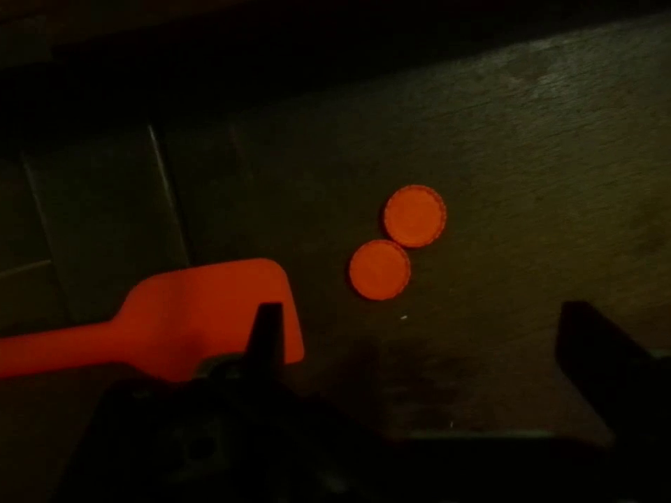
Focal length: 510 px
The estimated depth of the flat-bladed red spatula at pixel x=206, y=314 from the camera is 26.4cm.
The straight-line distance between the matching red token at pixel x=415, y=215 and the flat-bladed red spatula at pixel x=206, y=314 is 11.9cm.
Measured from the camera, pixel x=547, y=223 is 27.0cm away.
Pixel x=459, y=235 has a depth from the camera of 26.9cm.
The Euclidean distance from pixel x=459, y=235 to pixel x=340, y=100 measures 9.2cm.
The matching red token at pixel x=415, y=215 is at a depth of 26.3cm.
From the viewpoint of this photo, pixel x=338, y=225 is 26.5cm away.
